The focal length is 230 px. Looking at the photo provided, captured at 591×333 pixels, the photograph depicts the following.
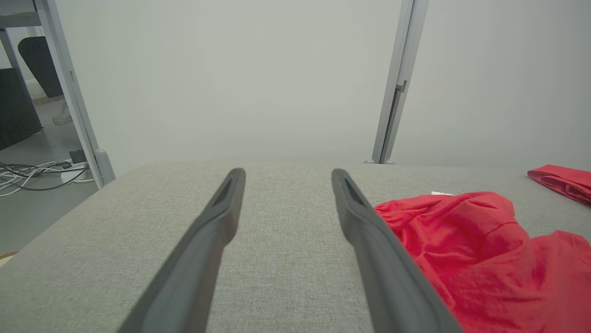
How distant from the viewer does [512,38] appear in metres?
0.604

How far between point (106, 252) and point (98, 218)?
0.086m

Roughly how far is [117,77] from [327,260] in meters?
0.835

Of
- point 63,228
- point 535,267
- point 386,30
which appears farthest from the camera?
point 386,30

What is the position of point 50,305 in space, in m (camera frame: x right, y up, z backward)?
(-0.230, -0.137, -0.197)

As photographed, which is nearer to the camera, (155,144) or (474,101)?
(474,101)

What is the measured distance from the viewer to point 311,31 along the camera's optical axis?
2.045 ft

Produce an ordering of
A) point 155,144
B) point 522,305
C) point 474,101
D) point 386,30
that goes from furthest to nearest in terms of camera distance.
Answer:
point 155,144 → point 474,101 → point 386,30 → point 522,305

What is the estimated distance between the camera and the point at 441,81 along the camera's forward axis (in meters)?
0.668

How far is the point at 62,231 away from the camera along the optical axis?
0.955ft

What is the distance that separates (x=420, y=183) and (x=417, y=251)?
0.209 m

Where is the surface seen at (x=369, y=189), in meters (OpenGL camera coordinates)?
(0.124, -0.049, -0.374)

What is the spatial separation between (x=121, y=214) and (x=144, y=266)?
0.404 feet

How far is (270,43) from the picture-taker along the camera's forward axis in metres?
0.640

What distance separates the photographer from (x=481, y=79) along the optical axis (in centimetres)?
65.9

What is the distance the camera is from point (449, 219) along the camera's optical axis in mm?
245

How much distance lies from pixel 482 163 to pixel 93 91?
1.338 metres

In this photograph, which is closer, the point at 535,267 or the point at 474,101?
the point at 535,267

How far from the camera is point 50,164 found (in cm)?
120.1

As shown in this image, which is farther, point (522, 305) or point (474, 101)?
point (474, 101)

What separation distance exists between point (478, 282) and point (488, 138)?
2.497ft

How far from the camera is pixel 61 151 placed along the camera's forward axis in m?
1.341

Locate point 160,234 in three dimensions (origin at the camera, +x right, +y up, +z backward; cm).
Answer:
(-16.8, -9.4, -28.1)
